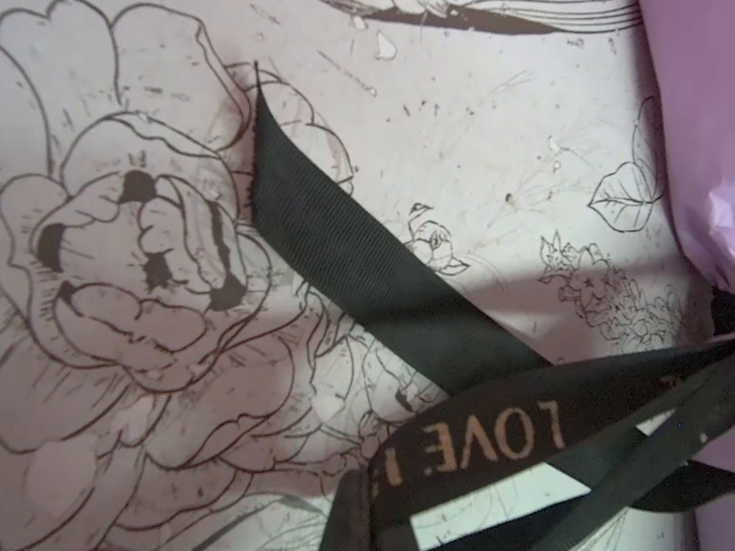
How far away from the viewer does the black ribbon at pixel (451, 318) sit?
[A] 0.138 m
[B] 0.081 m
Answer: [A]
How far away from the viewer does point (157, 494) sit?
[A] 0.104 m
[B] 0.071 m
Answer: [A]
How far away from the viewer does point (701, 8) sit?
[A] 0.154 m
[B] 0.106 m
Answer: [A]
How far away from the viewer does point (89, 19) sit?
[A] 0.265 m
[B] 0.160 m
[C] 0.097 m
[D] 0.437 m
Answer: [C]
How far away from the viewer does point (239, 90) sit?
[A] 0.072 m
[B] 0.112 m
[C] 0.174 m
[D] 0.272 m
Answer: [B]
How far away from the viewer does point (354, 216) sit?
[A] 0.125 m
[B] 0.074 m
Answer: [A]
